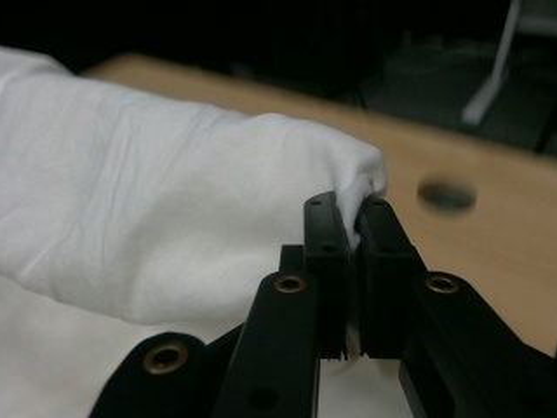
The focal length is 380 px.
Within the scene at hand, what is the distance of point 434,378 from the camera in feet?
0.222

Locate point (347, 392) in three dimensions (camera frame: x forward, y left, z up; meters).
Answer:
(0.212, -0.039, -0.104)

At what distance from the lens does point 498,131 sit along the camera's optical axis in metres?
1.377

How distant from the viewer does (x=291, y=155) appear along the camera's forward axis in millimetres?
121

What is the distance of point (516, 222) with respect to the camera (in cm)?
28.9

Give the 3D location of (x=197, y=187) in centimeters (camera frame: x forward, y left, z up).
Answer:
(13.6, 2.8, 0.8)

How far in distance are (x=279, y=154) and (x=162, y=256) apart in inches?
2.41

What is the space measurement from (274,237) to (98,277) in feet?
0.255

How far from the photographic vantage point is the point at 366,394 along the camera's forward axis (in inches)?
8.27

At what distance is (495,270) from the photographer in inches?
10.20

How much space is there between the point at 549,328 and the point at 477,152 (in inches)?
7.45

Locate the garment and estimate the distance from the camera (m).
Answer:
(129, 229), 0.150 m

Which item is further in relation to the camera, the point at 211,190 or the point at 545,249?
the point at 545,249

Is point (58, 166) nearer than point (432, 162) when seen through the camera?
Yes

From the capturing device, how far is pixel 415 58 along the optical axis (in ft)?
6.428

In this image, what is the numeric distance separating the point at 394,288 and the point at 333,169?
46 millimetres

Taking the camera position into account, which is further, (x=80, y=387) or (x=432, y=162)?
(x=432, y=162)

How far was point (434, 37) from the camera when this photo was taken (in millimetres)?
1972
